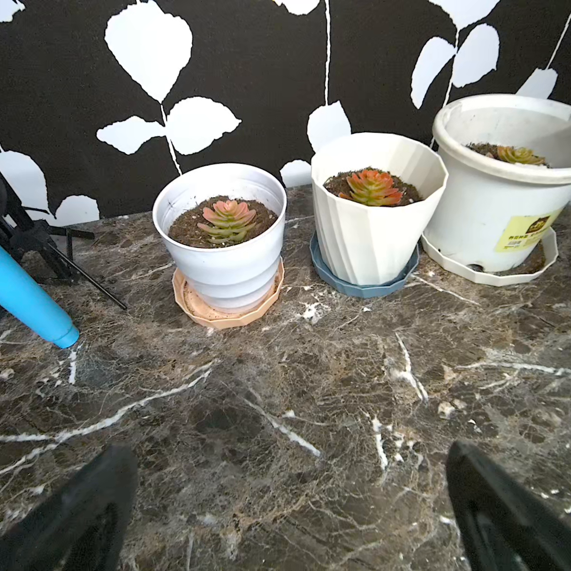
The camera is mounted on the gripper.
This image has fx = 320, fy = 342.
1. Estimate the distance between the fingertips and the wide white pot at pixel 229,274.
219 mm
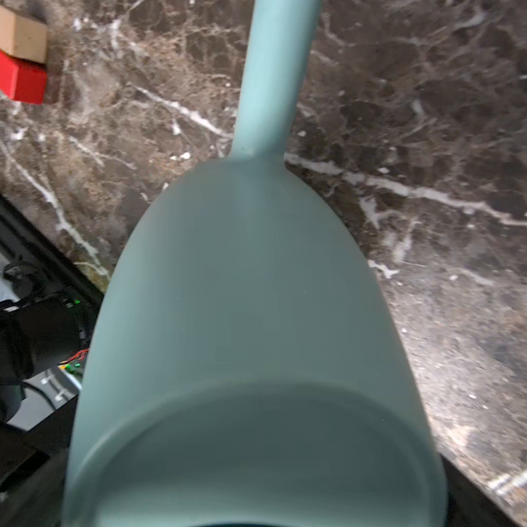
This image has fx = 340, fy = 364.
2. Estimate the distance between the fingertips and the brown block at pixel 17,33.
348 mm
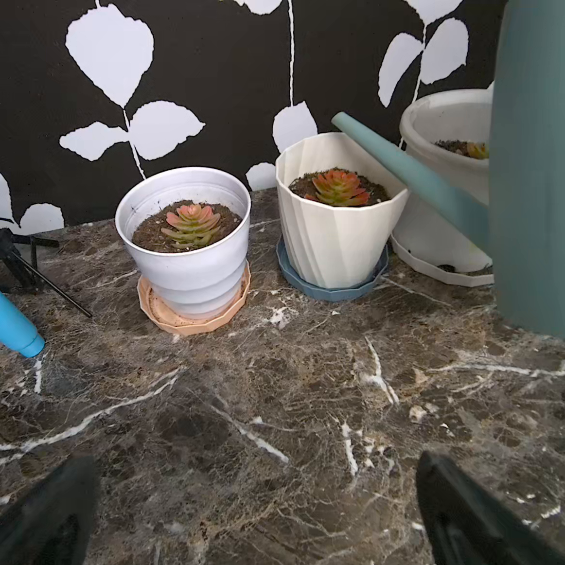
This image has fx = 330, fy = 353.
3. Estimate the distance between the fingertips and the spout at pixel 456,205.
235 mm
